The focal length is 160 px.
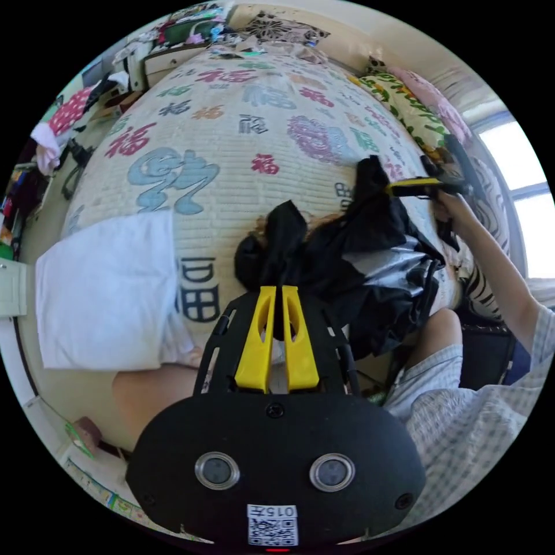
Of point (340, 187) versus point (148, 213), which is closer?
point (148, 213)

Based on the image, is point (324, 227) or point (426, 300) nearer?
point (324, 227)

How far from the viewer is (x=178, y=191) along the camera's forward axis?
8.13 inches

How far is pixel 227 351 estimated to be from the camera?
0.073 meters

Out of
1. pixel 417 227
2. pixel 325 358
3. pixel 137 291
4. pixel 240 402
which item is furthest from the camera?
pixel 417 227

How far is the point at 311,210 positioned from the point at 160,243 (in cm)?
24.6

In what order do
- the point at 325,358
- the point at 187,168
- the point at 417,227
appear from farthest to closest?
the point at 417,227
the point at 187,168
the point at 325,358

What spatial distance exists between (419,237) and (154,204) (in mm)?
612

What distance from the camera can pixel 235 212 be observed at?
232 millimetres

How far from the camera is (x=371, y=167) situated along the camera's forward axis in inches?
11.76

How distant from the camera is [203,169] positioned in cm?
22.0

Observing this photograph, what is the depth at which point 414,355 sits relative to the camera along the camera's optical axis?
399mm

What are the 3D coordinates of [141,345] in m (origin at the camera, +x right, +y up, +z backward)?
(-0.159, -0.071, -0.138)

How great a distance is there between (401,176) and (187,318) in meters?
0.701

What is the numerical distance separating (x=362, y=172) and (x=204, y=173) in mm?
347

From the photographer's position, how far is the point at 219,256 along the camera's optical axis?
21.8cm

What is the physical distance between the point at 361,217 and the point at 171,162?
36.6 cm

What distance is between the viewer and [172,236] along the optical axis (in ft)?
0.595

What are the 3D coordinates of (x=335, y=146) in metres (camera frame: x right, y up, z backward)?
(0.139, 0.343, -0.308)

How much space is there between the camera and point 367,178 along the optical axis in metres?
0.296

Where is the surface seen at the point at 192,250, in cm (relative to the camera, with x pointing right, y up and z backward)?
(-12.3, 4.6, -20.8)

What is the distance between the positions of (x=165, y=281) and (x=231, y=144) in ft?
0.892

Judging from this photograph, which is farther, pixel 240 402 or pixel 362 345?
pixel 362 345
